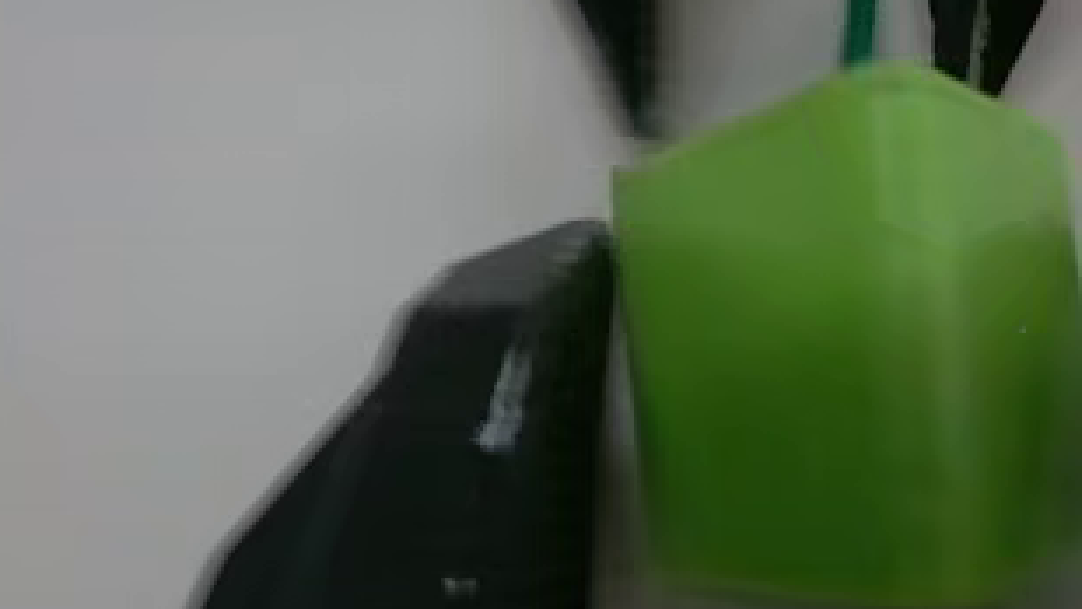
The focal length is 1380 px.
Checking: how far is the lime green block from my camera right now, in centimetres?
8.0

How wide is the lime green block where the fingers would close on it, in centimetres?
2.9

